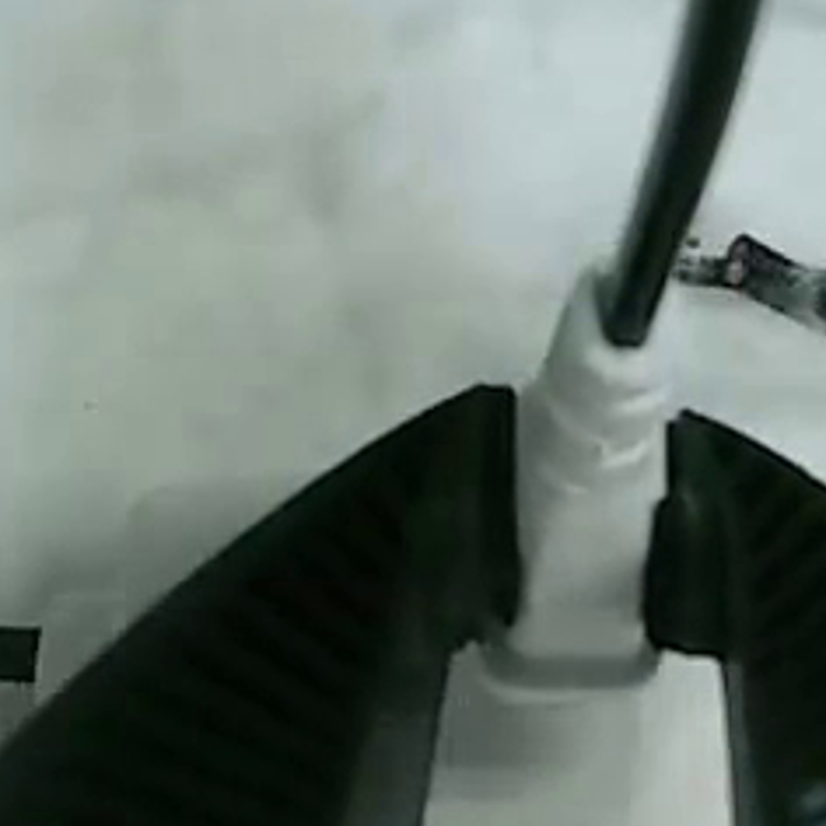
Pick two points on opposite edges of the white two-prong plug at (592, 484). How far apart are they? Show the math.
Real size ≈ 1.2 cm
Edge pixels: (515, 478), (662, 491)
Size in pixels = sqrt((662 - 515)^2 + (491 - 478)^2) = 148 px
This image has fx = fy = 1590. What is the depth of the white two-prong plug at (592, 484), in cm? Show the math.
Depth = focal length * real size / size in pixels = 1590 * 1.2 / 148 = 12.9 cm
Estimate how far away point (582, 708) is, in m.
0.145
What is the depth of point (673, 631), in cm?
12.4
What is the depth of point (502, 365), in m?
0.186
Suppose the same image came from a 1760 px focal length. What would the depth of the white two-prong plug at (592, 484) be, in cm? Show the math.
Depth = focal length * real size / size in pixels = 1760 * 1.2 / 148 = 14.3 cm
